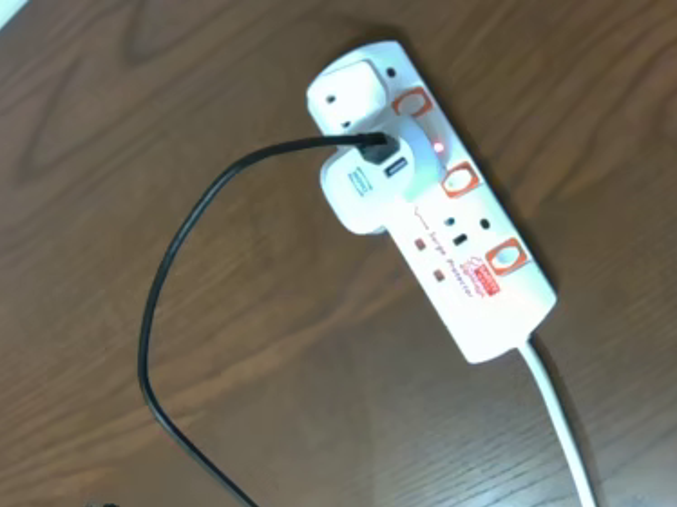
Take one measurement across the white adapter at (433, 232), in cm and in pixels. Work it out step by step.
True size: about 20.6 cm
Endpoints: (329, 67), (508, 350)
Size in pixels = sqrt((508 - 329)^2 + (350 - 67)^2) = 335 px
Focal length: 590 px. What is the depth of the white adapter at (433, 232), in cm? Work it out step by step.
Depth = focal length * true size / size in pixels = 590 * 20.6 / 335 = 36.3 cm
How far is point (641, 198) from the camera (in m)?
0.346
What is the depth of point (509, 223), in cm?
35.2
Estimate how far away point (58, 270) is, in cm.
47.5
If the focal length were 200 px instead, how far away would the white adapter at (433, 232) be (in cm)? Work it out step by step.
Depth = focal length * true size / size in pixels = 200 * 20.6 / 335 = 12.3 cm
